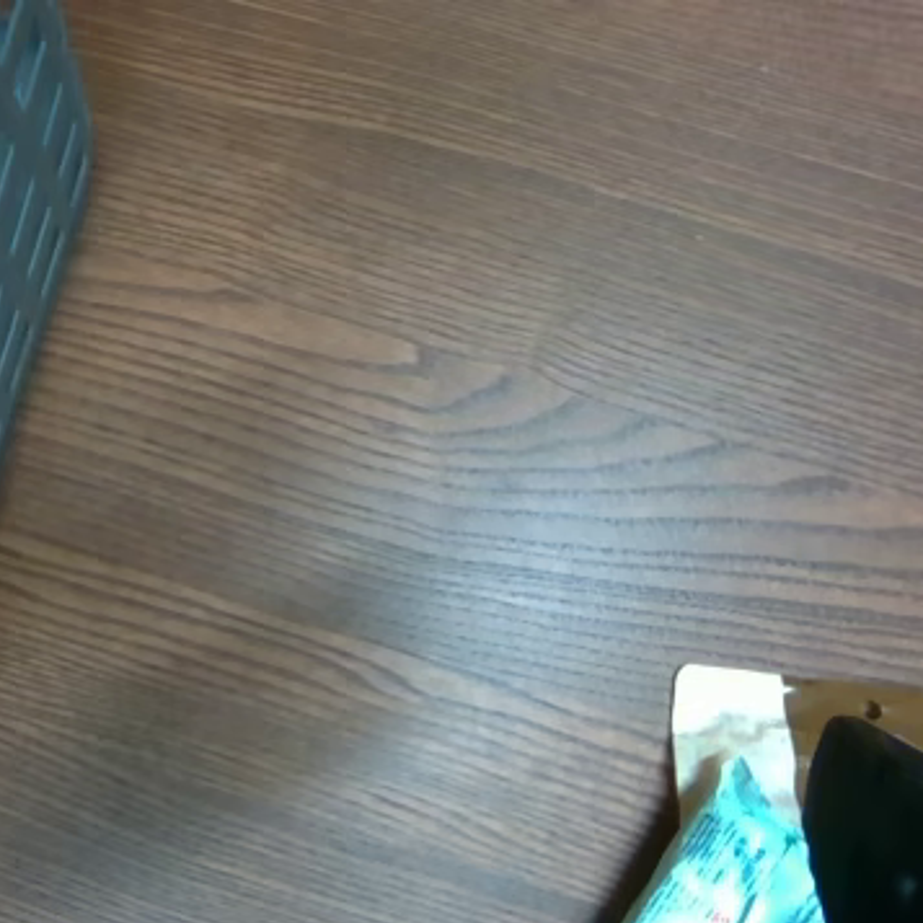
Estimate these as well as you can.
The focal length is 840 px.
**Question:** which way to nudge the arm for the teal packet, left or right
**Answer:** Right

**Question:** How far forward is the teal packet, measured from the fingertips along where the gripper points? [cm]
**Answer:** 13.1 cm

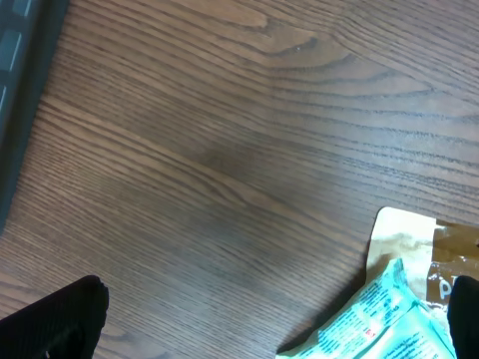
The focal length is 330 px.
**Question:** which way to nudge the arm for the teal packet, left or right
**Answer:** Right

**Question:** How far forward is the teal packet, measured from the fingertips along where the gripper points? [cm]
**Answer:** 8.5 cm

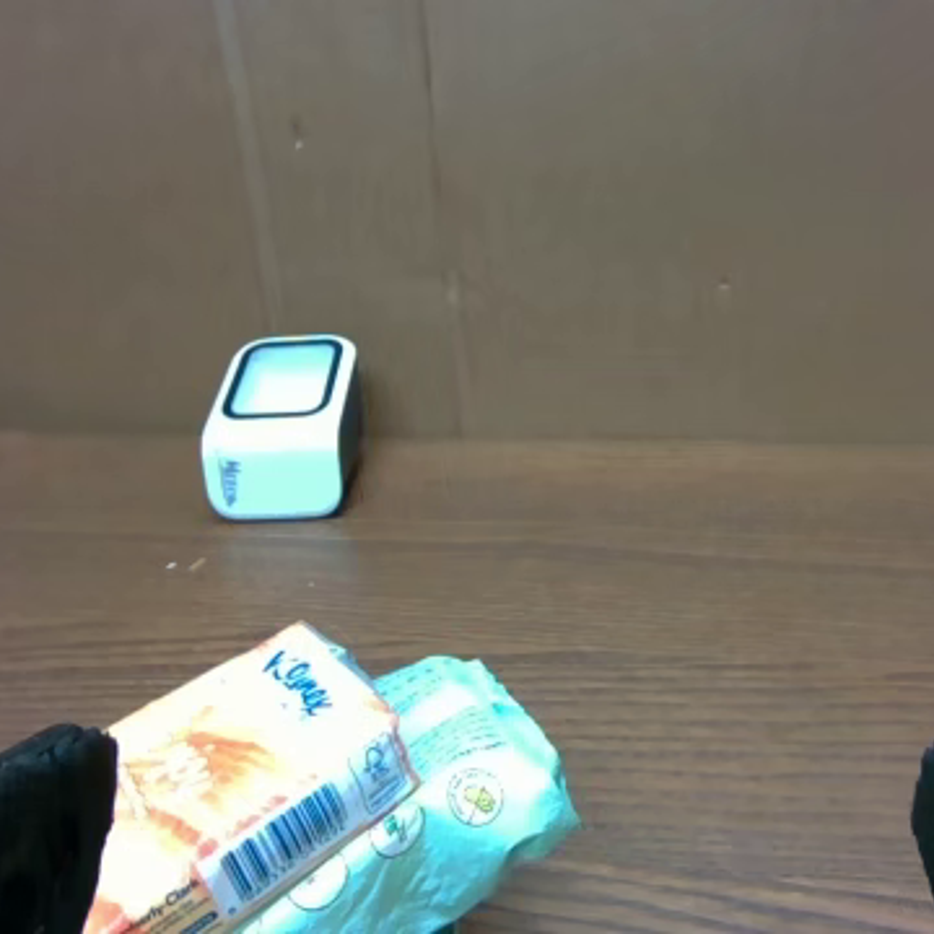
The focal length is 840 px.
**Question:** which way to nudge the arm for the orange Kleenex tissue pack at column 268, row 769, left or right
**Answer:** Left

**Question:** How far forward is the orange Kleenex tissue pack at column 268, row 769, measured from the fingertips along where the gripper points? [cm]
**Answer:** 6.2 cm

